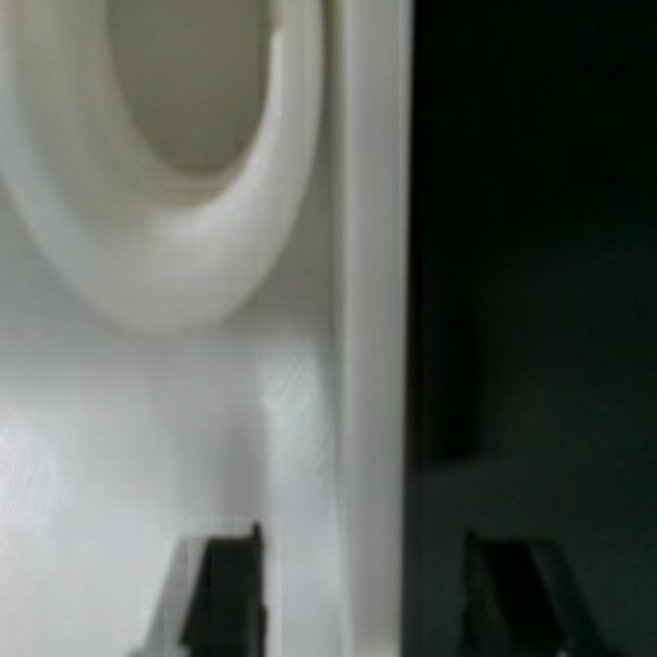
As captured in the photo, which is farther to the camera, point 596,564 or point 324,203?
point 596,564

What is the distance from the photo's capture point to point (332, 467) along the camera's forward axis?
0.304 ft

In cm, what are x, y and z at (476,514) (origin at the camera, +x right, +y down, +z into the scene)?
(3.1, 2.3, 10.0)

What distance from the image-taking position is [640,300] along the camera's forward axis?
3.60 inches

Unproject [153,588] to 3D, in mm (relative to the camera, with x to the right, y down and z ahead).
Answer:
(-36, 30, 94)

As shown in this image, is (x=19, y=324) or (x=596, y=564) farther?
(x=596, y=564)

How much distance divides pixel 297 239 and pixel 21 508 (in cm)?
5.9

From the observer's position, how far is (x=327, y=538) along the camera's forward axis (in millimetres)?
96

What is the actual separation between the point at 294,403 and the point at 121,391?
31mm

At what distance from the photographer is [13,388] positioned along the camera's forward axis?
0.081 meters

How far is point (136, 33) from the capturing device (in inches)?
2.78

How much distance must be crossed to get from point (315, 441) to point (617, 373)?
62 mm

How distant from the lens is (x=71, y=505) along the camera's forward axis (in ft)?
0.288

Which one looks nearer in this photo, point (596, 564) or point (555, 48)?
point (555, 48)

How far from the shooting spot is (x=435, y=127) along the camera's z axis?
3.16 inches

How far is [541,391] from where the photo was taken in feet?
0.309

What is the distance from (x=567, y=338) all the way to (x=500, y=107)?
0.031 metres

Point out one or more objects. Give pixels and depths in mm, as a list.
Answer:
- round socket (177,118): 74 mm
